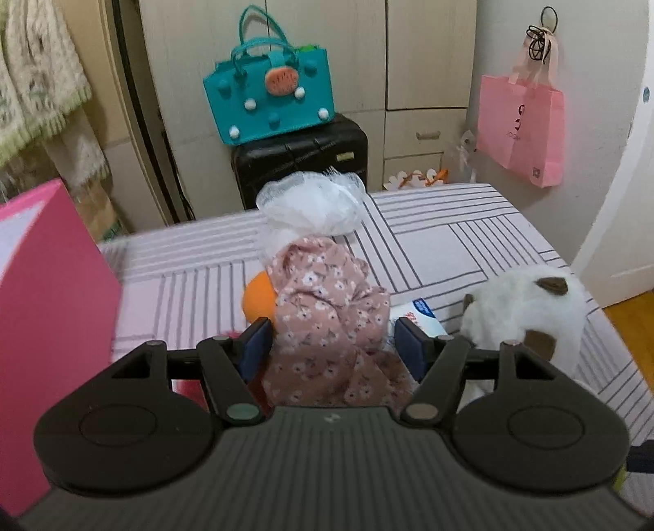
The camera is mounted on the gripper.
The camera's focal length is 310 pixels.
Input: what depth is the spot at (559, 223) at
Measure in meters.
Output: 0.662 meters
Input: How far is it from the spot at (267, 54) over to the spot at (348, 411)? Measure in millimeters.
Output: 757 millimeters
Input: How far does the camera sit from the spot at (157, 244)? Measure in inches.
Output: 10.1 inches
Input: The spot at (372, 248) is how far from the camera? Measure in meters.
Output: 0.246 meters
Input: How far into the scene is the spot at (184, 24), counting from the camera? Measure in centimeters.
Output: 57.8 centimeters
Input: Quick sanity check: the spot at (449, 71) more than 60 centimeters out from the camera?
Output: yes
